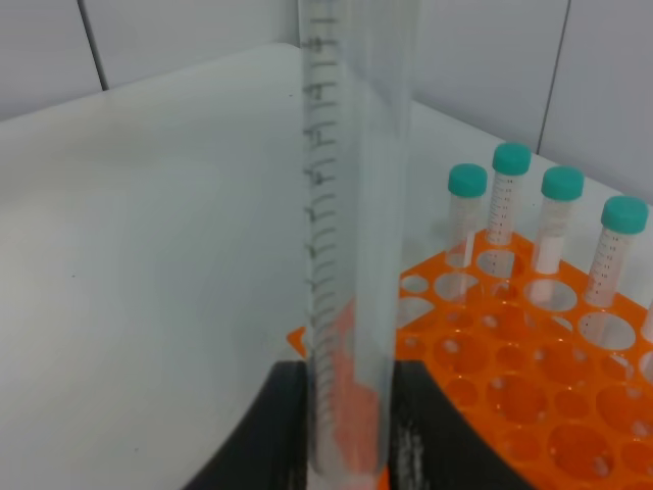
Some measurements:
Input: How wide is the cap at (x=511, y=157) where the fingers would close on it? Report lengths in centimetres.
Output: ~2.0 centimeters
